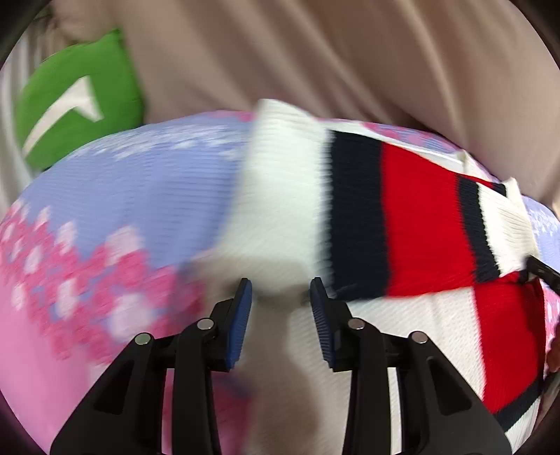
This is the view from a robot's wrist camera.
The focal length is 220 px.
Input: camera-to-pixel [161, 82] minus camera-to-pixel [410, 263]?
A: 13.3 centimetres
B: 9.0 centimetres
Output: A
Input: camera-to-pixel [116, 157] minus camera-to-pixel [368, 332]?
A: 35.9 centimetres
B: 8.4 centimetres
C: 13.6 centimetres
D: 22.1 centimetres
Output: C
Input: What's the spatial distance between pixel [410, 263] and pixel [238, 256]?
A: 2.5 centimetres
B: 12.4 centimetres
C: 7.3 centimetres
D: 4.3 centimetres
Output: B
Input: camera to pixel [238, 256] distance pls
A: 5.8 centimetres
B: 12.6 centimetres
C: 2.7 centimetres
Output: B
Input: Pixel [126, 300] is how far from pixel [116, 157]?
A: 65.9 centimetres
B: 35.2 centimetres
C: 18.8 centimetres
Output: C
Input: What is the depth value of pixel [137, 283]?
A: 13.3 centimetres
B: 6.4 centimetres
Output: A
